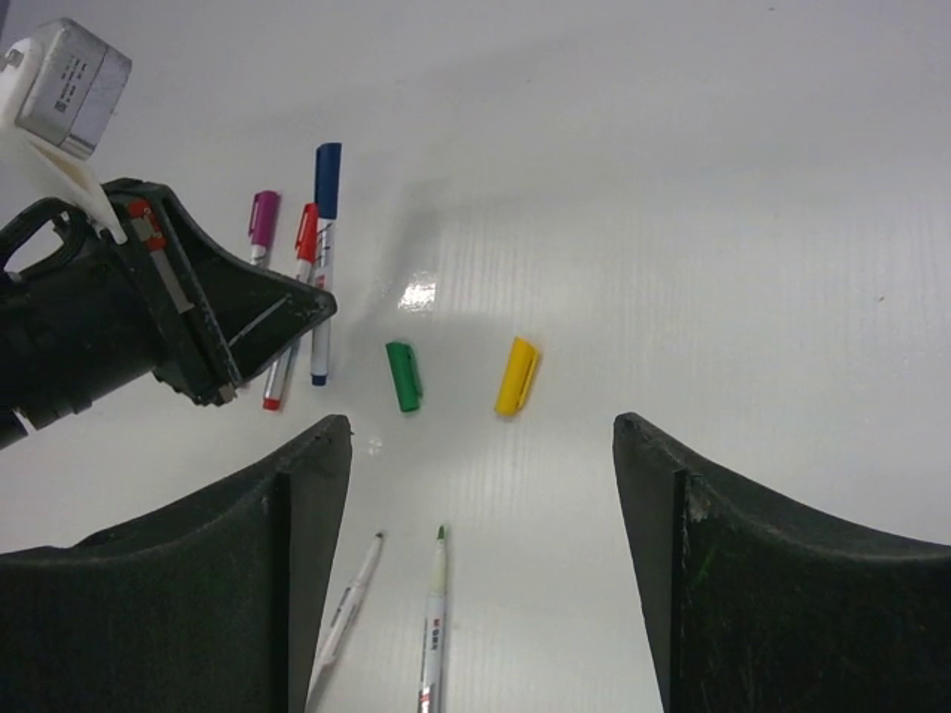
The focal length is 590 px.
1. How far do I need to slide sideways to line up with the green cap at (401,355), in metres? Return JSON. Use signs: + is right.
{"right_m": -0.047}
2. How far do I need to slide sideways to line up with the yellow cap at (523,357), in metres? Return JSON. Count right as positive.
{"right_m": 0.022}
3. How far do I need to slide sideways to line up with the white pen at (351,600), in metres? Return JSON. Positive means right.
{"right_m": -0.074}
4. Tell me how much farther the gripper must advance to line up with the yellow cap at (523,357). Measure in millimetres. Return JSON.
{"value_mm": 115}
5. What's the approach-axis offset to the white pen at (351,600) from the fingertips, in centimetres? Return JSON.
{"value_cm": 2.0}
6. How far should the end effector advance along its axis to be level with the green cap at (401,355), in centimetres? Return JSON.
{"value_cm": 13.4}
